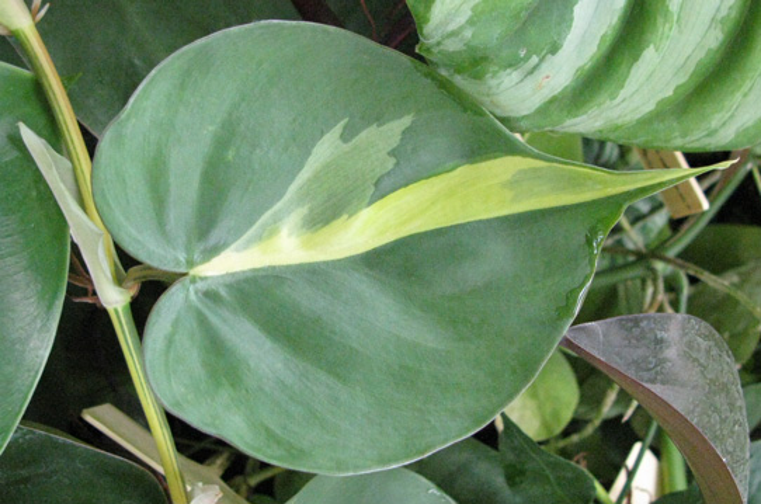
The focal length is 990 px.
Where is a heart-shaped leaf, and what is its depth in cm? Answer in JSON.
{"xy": [343, 246], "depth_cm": 19.1}
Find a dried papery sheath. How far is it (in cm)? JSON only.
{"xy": [76, 218], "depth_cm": 17.6}
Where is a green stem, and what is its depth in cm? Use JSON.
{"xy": [65, 127], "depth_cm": 19.1}
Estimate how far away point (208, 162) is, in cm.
18.5
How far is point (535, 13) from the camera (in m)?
0.186
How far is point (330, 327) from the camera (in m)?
0.191
